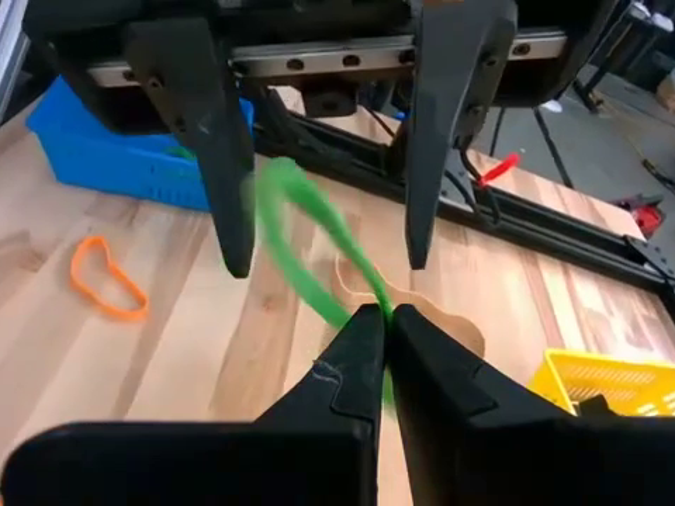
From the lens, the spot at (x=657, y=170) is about 344 centimetres away.
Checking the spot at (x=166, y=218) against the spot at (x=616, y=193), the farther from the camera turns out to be the spot at (x=616, y=193).
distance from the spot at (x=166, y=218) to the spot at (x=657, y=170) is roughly 408 centimetres
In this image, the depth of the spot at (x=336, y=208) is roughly 46 centimetres.
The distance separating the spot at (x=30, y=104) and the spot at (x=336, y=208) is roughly 29 centimetres.
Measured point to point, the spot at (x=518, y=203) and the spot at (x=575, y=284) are 12 centimetres apart.
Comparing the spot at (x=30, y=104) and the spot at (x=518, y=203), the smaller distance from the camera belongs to the spot at (x=30, y=104).
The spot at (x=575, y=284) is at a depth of 52 centimetres.
